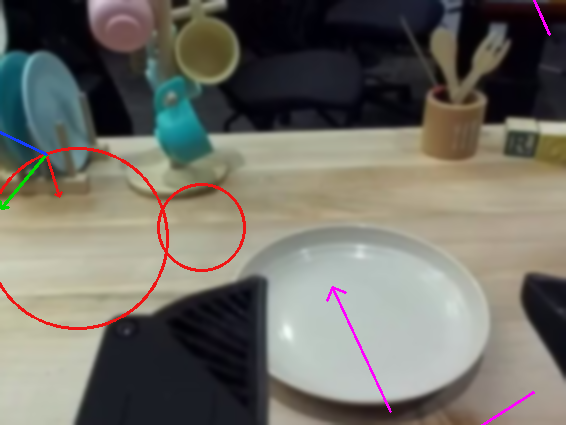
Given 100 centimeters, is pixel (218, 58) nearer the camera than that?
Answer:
yes
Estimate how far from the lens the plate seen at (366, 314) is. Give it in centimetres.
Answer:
~40.6 centimeters
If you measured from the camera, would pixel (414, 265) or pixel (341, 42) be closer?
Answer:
pixel (414, 265)
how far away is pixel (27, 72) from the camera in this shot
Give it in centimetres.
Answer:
~50.9 centimeters
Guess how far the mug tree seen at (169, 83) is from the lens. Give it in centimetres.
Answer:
~50.8 centimeters
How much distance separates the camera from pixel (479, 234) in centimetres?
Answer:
~47.6 centimeters
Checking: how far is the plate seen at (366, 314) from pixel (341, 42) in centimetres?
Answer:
~183.7 centimeters
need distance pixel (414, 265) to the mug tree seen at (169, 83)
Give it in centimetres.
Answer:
~25.9 centimeters
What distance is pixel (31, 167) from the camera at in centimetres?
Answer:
~53.5 centimeters
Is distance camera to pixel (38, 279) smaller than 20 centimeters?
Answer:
no
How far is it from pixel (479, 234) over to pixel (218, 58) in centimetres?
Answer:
~26.6 centimeters
